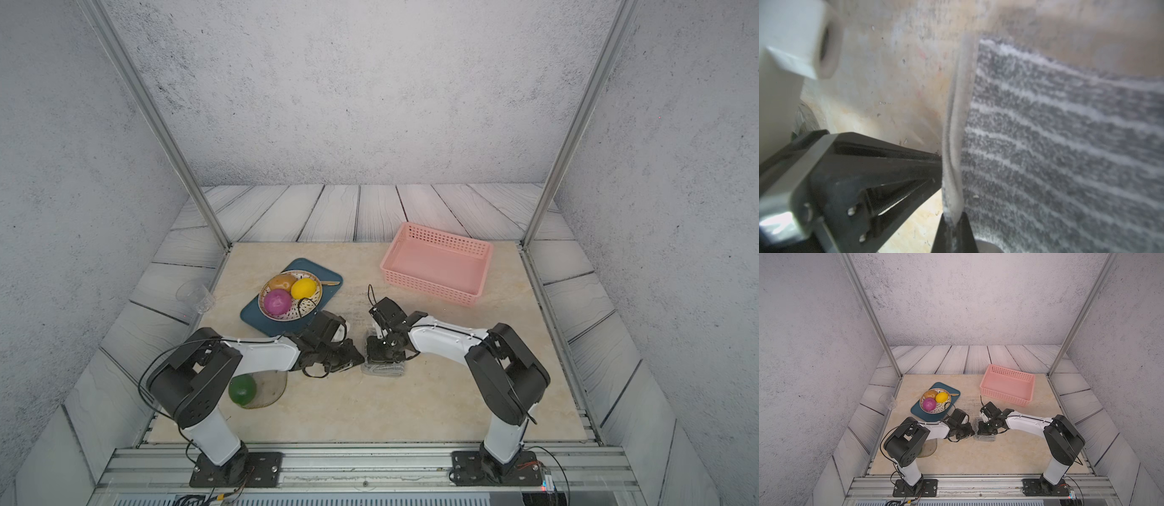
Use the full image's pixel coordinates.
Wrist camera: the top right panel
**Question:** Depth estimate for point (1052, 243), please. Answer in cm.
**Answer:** 9.0 cm

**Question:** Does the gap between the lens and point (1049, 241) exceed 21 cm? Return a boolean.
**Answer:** False

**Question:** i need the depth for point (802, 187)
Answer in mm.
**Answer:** 62 mm

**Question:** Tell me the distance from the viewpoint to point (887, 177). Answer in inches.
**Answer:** 3.5 in

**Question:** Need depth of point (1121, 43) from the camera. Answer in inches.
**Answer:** 2.6 in

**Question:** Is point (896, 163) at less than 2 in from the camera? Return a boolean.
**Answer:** False

